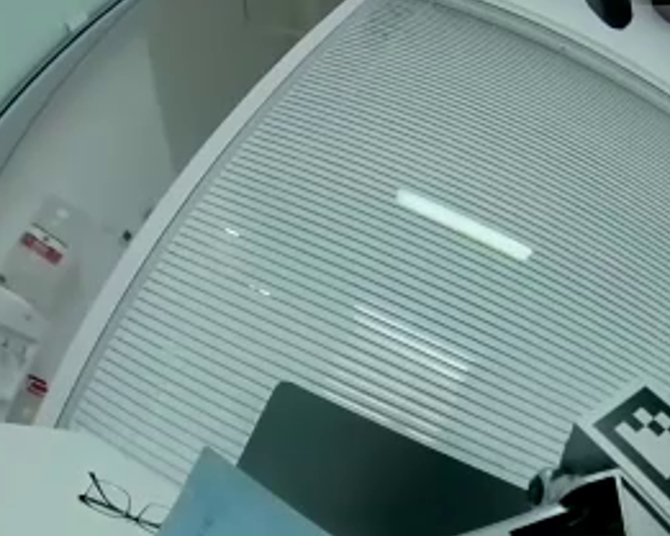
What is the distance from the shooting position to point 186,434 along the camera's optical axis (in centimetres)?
63.3

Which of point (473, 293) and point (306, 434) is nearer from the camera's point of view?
point (306, 434)

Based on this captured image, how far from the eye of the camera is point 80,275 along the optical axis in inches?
70.80

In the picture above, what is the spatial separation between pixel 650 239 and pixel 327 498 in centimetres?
93.1

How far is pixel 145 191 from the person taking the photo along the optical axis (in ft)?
7.426

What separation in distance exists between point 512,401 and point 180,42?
2364mm

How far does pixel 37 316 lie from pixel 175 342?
132.8 centimetres

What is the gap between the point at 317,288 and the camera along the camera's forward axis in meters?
0.748

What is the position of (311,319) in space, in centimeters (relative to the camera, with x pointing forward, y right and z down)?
(72.0, -4.4, 9.3)

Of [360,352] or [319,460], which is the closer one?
[319,460]

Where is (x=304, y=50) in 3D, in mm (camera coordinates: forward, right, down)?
(1048, -91, -591)

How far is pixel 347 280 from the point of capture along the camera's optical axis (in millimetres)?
752

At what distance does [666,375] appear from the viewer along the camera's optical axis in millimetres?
622

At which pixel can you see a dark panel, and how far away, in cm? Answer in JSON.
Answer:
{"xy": [370, 473], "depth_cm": 53.7}

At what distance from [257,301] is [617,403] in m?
0.657

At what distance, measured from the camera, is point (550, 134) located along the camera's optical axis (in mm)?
926

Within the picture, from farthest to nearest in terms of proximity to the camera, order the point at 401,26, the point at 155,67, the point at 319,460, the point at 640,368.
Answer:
the point at 155,67
the point at 401,26
the point at 640,368
the point at 319,460

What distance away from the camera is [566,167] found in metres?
0.874

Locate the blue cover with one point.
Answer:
[234, 524]
